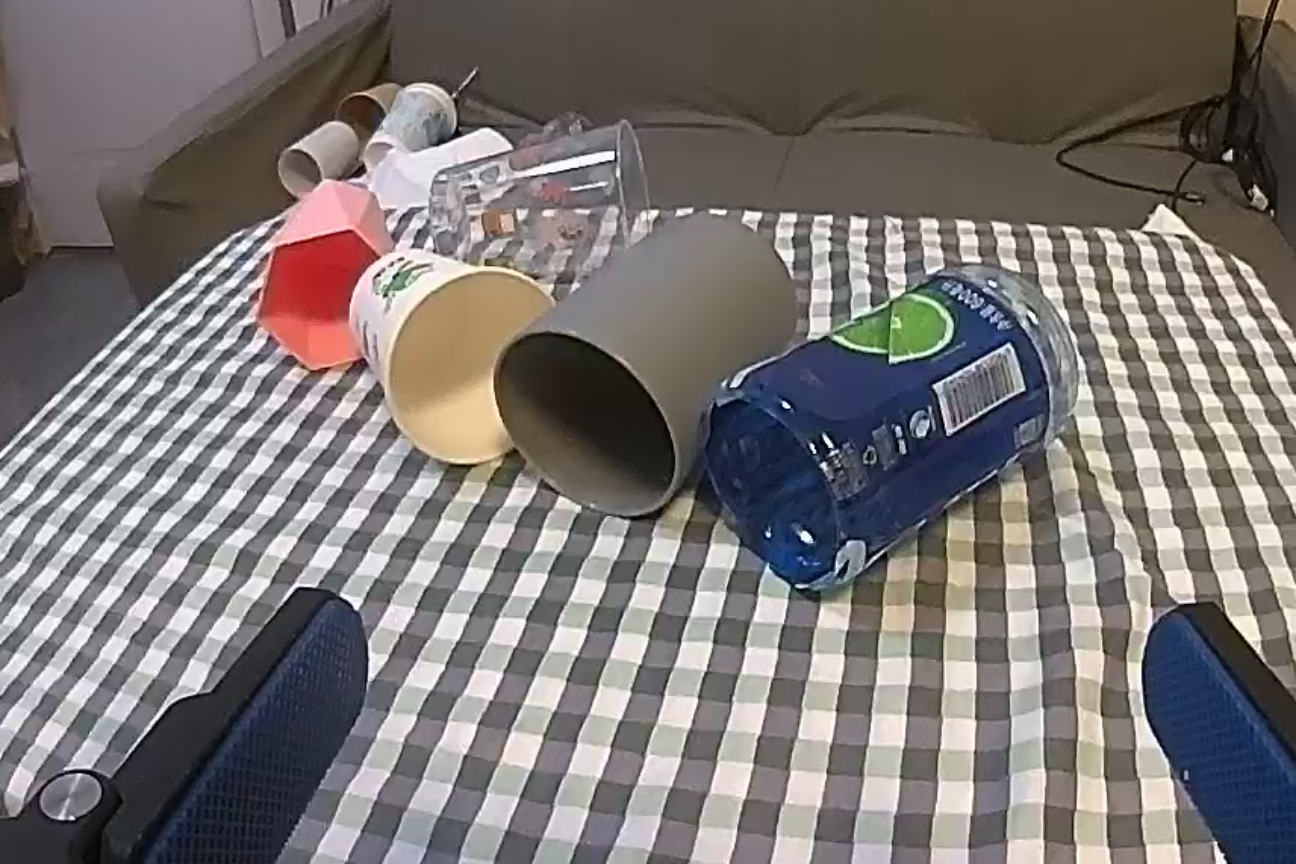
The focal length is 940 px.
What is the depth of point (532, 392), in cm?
31.1
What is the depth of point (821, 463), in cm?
23.7
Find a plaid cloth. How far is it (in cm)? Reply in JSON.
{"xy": [671, 826], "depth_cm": 20.5}
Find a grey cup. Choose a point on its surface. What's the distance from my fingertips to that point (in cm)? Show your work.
Where the fingertips would meet: at (768, 589), depth ≈ 12.9 cm
Grey cup: at (654, 356), depth ≈ 27.6 cm
Forward = object depth - fingertip depth = 27.6 - 12.9 = 14.7 cm
Right of the fingertips ≈ -3.2 cm
Down from the fingertips ≈ -2.9 cm
Straight-line distance = sqrt(forward^2 + right^2 + down^2) = sqrt(14.7^2 + (-3.2)^2 + (-2.9)^2) = 15.3 cm
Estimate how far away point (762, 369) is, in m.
0.259
